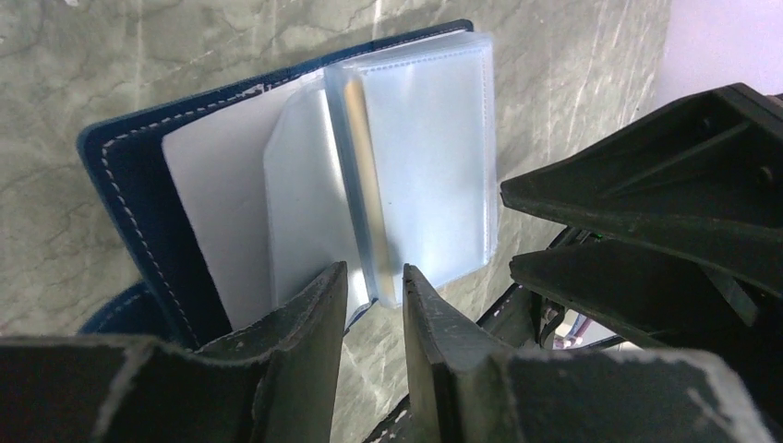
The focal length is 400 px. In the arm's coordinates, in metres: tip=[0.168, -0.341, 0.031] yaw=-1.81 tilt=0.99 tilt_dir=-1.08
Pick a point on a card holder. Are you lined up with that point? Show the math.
Card holder: pixel (129, 185)
Where the gripper would land if lowered vertically: (368, 268)
Offset right in the picture ~ -0.071 m
Offset up in the picture ~ 0.040 m
Picture right, in the arm's axes = (cos(yaw), sin(yaw)) = (cos(-1.81), sin(-1.81)) = (-0.237, -0.972)
Picture up, in the arm's axes = (-sin(yaw), cos(yaw)) = (0.972, -0.237)
Move = offset right * picture right + offset up * picture up = -0.071 * (-0.237, -0.972) + 0.040 * (0.972, -0.237) = (0.056, 0.060) m
New position = tip + move = (0.168, -0.341) + (0.056, 0.060) = (0.224, -0.281) m
Length of the move = sqrt(0.056**2 + 0.060**2) = 0.082 m
Lined up (within 0.02 m)? 0.082 >= 0.02, so no
